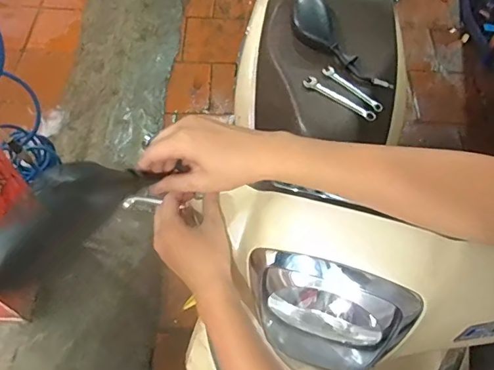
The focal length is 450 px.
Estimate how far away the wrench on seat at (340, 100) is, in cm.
98.4
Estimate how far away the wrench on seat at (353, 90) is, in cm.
99.7
